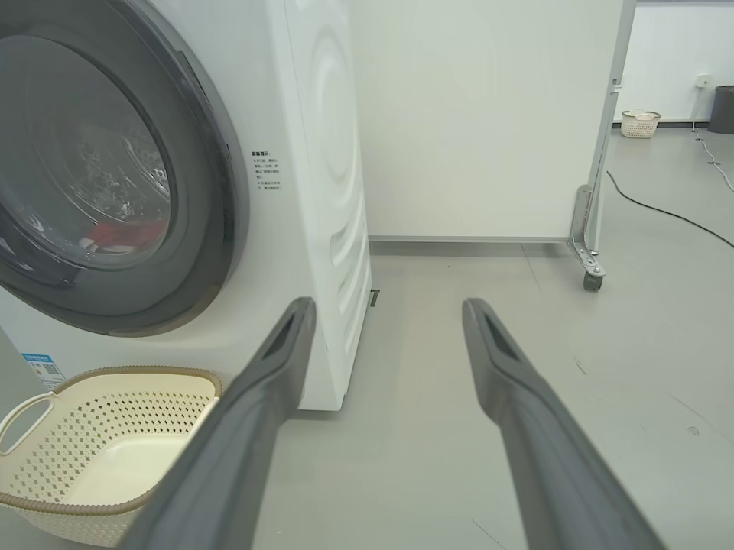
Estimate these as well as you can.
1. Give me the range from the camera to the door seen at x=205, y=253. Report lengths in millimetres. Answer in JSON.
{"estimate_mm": 446}
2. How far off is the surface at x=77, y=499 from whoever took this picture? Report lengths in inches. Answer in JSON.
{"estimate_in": 19.9}
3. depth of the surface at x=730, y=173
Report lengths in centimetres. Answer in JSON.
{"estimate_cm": 146.8}
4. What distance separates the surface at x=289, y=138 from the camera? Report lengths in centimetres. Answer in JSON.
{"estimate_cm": 41.1}
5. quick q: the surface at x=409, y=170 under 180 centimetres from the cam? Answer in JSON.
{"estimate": true}
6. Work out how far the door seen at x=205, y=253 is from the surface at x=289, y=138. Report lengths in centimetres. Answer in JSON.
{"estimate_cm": 16.4}
